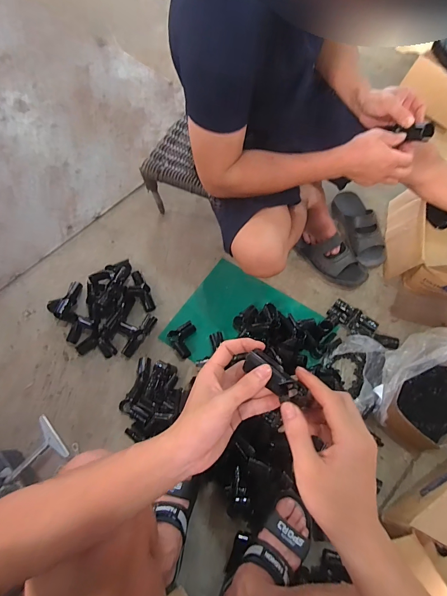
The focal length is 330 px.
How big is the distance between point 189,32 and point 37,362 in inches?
32.51

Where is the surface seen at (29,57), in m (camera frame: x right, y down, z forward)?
(-0.870, -1.078, 1.481)

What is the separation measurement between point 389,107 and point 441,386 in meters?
0.641

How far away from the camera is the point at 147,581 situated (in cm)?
43.9

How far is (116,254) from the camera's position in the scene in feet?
3.353

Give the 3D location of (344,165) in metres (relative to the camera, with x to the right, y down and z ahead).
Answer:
(0.229, -0.251, 0.621)

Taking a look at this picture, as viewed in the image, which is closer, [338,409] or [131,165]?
[338,409]

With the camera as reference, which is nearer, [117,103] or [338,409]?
[338,409]

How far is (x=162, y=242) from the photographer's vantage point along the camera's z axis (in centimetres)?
105.7

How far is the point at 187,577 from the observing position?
26.99 inches

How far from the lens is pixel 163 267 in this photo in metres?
1.012

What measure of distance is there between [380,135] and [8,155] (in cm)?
128.9

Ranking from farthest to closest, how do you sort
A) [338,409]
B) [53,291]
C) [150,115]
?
1. [150,115]
2. [53,291]
3. [338,409]

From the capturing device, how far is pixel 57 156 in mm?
1229

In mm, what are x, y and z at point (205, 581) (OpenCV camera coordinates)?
(-38, 603, 688)

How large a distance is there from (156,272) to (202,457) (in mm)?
725

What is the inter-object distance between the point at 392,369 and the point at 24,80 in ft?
5.866

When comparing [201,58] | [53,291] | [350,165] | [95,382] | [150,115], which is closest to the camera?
[201,58]

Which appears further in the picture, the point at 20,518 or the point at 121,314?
the point at 121,314

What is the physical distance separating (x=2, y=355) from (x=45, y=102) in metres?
1.067

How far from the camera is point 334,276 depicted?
96.3cm

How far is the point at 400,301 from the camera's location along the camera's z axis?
95.8 cm

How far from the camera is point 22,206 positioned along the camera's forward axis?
44.25 inches
